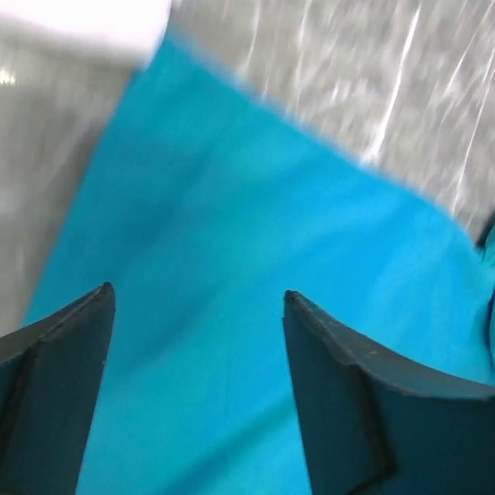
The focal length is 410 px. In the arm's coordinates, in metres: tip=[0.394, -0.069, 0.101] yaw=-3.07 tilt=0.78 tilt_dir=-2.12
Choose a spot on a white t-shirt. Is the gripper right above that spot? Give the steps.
White t-shirt: pixel (71, 21)
Going straight down, the gripper lands at: (129, 246)
Gap right in the picture ≈ -0.025 m
Gap up in the picture ≈ 0.103 m
Picture right, in the arm's axes = (cos(yaw), sin(yaw)) = (cos(-3.07), sin(-3.07)) = (-0.997, -0.072)
Picture up, in the arm's axes = (-sin(yaw), cos(yaw)) = (0.072, -0.997)
Move = gap right × picture right + gap up × picture up = -0.025 × (-0.997, -0.072) + 0.103 × (0.072, -0.997) = (0.032, -0.101) m
Target = tip + move = (0.394, -0.069) + (0.032, -0.101) = (0.426, -0.170) m
Length of the move = √(0.032² + (-0.101)²) = 0.106 m
Lined up (within 0.02 m)? 0.106 ≥ 0.02, so no
